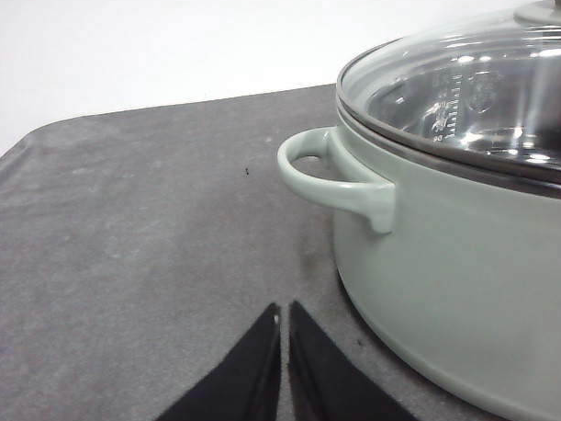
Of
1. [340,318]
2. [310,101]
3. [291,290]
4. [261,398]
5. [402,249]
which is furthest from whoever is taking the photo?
[310,101]

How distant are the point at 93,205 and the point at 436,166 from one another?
0.398m

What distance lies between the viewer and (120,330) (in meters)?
0.294

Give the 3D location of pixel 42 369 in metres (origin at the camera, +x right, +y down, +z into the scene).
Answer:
(-0.153, 0.103, 0.273)

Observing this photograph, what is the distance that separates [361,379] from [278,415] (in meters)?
0.162

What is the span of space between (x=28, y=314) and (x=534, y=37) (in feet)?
1.377

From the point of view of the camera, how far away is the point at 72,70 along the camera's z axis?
0.692 meters

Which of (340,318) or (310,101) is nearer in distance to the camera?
(340,318)

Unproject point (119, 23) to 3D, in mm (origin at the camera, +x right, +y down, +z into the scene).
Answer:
(-249, -290, 659)

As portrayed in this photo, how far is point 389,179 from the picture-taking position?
6.80 inches

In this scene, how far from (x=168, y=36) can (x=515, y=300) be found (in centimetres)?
66.0

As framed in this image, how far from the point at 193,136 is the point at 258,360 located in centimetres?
53.6

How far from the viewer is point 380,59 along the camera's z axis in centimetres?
27.4

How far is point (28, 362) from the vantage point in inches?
11.02

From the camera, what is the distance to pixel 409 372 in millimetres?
238

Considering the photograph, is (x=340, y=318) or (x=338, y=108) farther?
(x=340, y=318)

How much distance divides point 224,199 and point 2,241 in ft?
0.712

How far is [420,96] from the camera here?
29.5cm

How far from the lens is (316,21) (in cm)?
67.1

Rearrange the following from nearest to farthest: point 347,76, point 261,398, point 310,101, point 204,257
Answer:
point 261,398
point 347,76
point 204,257
point 310,101

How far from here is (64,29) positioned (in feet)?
2.163

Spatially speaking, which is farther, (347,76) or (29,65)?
(29,65)

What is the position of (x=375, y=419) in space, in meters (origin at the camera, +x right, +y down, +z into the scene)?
(0.016, 0.035, 0.071)
